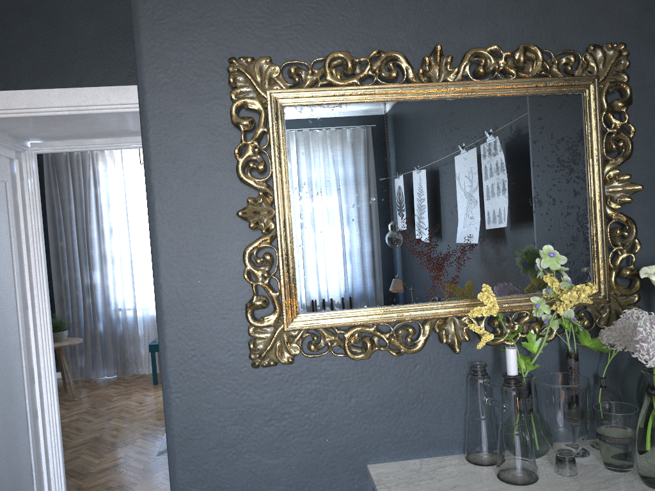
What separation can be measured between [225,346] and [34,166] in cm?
253

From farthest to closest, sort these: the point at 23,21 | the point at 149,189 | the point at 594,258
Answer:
the point at 23,21
the point at 594,258
the point at 149,189

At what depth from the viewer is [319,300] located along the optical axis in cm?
143

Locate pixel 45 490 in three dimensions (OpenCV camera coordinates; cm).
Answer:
(-165, 138, 332)

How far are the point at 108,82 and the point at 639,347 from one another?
89.4 inches

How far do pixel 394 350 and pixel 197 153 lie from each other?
2.30 feet

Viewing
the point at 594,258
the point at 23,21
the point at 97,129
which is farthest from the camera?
the point at 97,129

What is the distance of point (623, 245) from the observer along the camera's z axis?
1.49 m

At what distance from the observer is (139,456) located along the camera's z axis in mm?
4280

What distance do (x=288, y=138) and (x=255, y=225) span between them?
9.2 inches

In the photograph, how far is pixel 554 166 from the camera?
1488 mm

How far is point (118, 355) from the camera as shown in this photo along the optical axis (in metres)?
6.94

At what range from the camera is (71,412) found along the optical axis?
5.58 metres

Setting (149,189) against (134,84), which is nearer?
(149,189)

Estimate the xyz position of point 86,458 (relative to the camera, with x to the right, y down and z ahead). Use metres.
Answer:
(-1.84, 1.55, 4.32)

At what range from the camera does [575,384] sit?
138 centimetres

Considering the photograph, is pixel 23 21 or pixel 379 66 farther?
pixel 23 21

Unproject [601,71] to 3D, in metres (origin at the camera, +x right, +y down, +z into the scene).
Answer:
(0.72, -0.48, 1.49)

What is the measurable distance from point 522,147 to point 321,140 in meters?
0.53

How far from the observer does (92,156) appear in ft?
22.4

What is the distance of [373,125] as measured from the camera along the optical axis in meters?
1.43

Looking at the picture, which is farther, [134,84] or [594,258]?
[134,84]

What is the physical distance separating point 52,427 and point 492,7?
327cm
